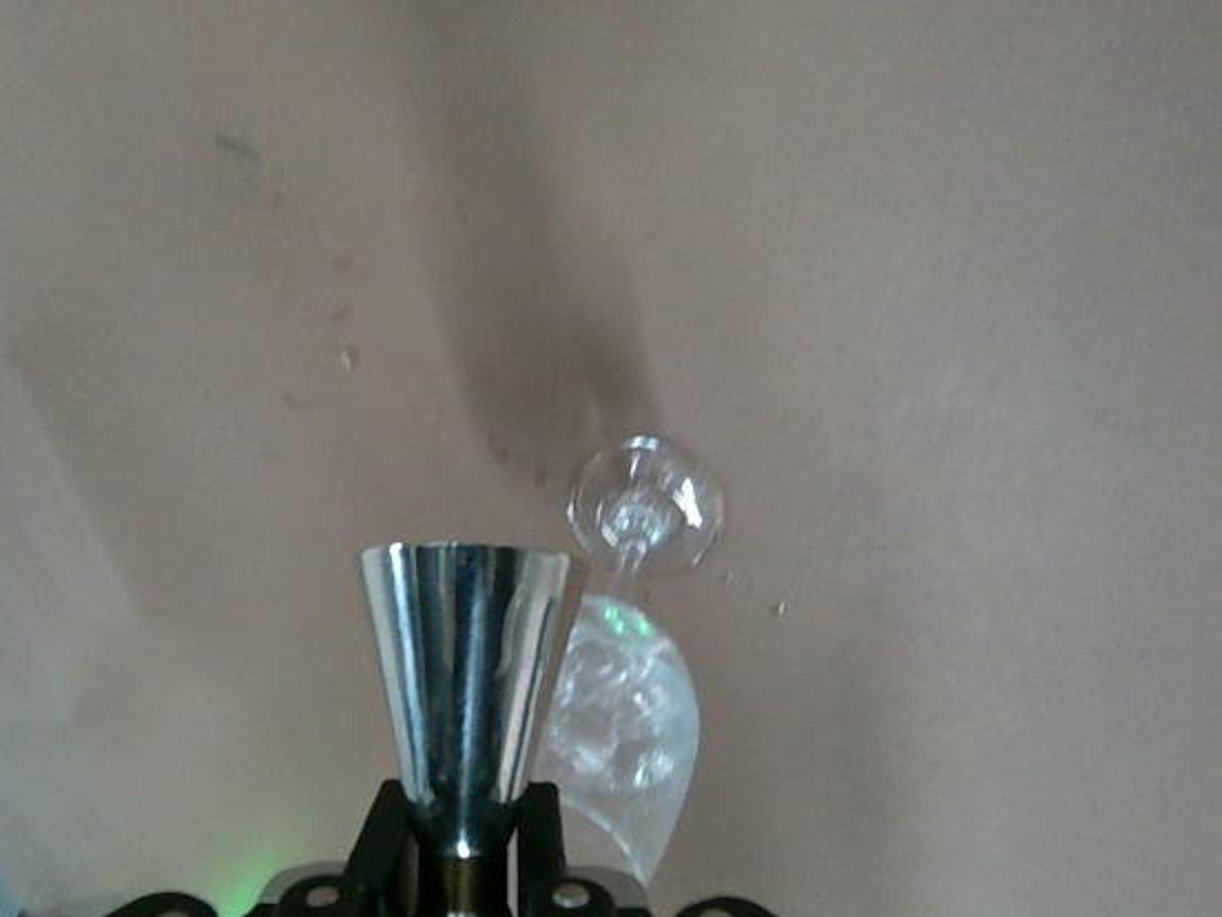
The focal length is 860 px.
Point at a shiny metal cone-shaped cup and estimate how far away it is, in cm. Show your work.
Position in the image: (472, 621)
Edge pixels: (473, 545), (473, 853)
Size in pixels = 853 - 545 = 308 px
True size ~ 5.0 cm
Distance = focal length * true size / size in pixels = 860 * 5.0 / 308 = 14.0 cm
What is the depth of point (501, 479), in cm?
39.9
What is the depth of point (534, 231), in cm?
33.5
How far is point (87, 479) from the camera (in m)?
0.471
